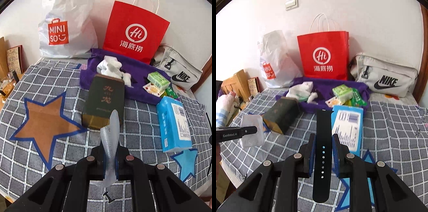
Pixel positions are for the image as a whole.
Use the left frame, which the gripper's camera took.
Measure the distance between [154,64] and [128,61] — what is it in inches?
6.20

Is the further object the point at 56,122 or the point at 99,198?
the point at 56,122

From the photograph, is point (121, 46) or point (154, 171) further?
point (121, 46)

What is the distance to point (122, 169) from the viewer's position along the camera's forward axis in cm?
6.5

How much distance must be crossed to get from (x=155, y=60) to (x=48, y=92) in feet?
1.53

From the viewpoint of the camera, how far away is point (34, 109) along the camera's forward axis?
0.21 metres

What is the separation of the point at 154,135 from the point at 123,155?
0.677 ft

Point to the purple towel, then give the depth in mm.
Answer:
(136, 72), 394 mm

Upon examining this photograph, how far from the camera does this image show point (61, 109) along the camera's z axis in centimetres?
23.0

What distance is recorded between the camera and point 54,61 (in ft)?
1.08

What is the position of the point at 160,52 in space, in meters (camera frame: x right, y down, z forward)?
(0.261, -0.268, 0.391)

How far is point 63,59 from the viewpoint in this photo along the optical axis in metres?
0.35

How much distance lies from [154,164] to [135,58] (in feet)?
1.34

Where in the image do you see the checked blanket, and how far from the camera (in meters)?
[29,156], 0.148 meters

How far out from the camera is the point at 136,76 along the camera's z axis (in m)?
0.37

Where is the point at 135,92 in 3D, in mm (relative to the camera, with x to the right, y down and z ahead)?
(83, -40, 276)

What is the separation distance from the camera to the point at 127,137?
22.5 centimetres

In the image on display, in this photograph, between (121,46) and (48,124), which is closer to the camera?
(48,124)

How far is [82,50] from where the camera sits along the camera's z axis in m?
0.33

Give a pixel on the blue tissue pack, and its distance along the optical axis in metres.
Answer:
(171,125), 0.211 metres
